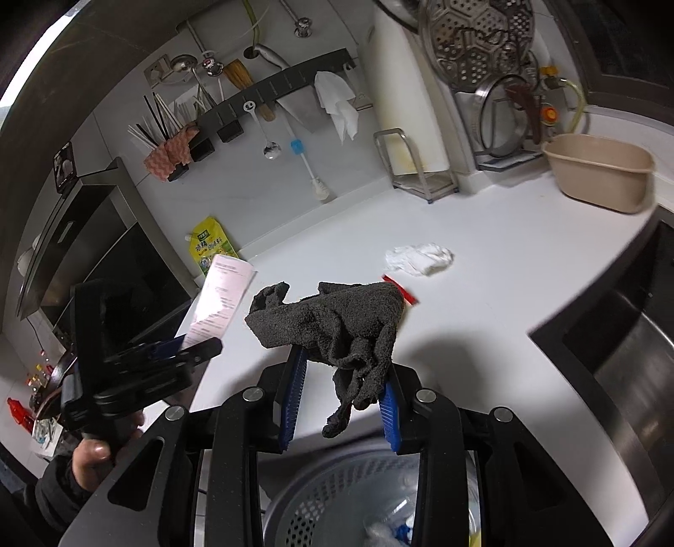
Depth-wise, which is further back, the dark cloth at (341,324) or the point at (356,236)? the point at (356,236)
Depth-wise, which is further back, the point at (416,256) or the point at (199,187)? the point at (199,187)
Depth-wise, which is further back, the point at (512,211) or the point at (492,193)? the point at (492,193)
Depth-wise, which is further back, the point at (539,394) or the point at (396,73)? the point at (396,73)
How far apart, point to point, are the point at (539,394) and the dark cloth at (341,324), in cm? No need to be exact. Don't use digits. seventeen centimetres
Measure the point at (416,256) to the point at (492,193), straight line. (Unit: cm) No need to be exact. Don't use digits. twenty-seven centimetres
